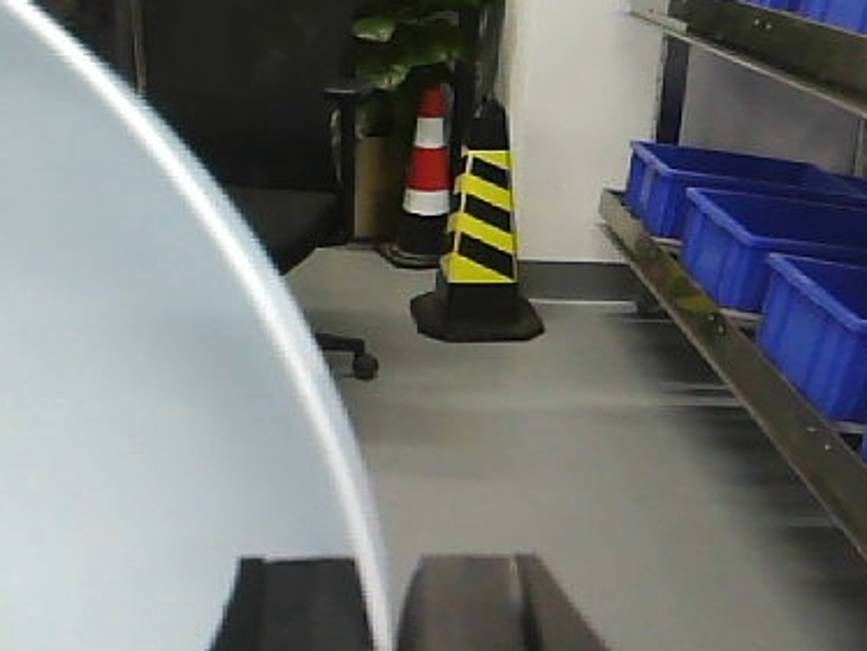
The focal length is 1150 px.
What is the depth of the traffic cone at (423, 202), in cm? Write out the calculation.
Real size ≈ 43.0 cm
Edges: (407, 268), (444, 124)
Size in the image = √((444 − 407)² + (268 − 124)²) = 149 px
Distance from the camera = focal length × real size ÷ size in the image = 1150 × 43.0 ÷ 149 = 331.9 cm
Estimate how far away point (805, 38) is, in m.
1.78
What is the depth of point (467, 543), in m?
2.05
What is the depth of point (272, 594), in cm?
10.2
